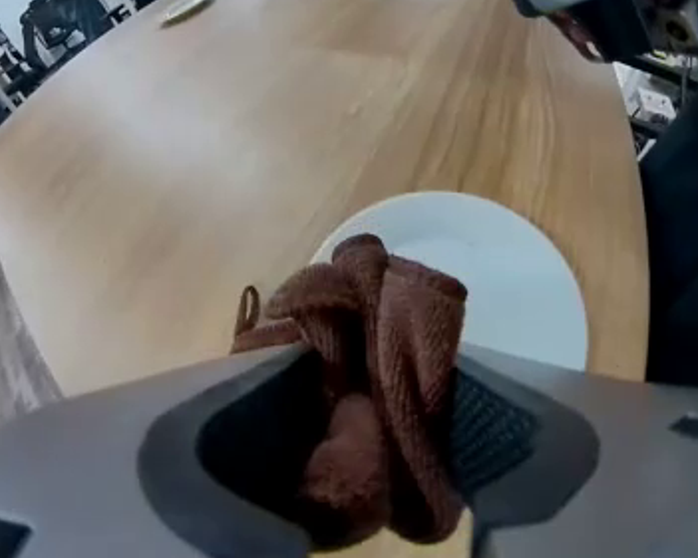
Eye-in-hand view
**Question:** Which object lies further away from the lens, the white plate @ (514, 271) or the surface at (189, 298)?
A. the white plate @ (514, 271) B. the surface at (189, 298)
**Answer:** B.

